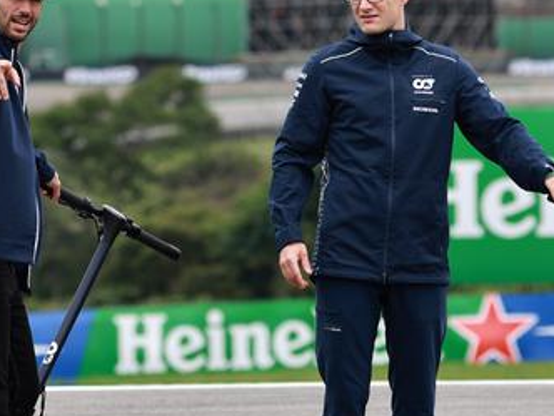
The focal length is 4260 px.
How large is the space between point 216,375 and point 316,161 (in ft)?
72.2

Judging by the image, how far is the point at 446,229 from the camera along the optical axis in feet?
42.2

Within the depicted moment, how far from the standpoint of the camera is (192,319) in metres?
35.5

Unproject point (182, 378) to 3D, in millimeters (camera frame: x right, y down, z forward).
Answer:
(-723, 1306, 32689)

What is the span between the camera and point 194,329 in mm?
35502

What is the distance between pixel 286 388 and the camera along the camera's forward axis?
930 inches

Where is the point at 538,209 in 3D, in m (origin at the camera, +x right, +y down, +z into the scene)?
(2.29, 0.01, 37.35)

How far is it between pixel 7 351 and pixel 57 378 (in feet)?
71.5

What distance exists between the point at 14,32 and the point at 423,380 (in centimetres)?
169

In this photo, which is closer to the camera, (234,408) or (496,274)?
(234,408)

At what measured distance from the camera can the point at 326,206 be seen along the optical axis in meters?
12.8

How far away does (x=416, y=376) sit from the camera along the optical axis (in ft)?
42.4

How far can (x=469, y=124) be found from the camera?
12959 mm

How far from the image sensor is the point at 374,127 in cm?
1265

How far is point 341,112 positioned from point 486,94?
49cm

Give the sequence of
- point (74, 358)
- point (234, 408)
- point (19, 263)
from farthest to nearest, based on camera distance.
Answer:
point (74, 358) > point (234, 408) > point (19, 263)

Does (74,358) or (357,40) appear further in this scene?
(74,358)

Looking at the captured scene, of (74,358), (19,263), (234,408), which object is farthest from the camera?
(74,358)

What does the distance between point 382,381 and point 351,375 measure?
12.8 metres

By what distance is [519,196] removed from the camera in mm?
37134

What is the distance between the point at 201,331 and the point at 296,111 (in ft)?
74.6

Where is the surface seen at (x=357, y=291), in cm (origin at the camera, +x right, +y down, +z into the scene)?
(24, 25, 1273)
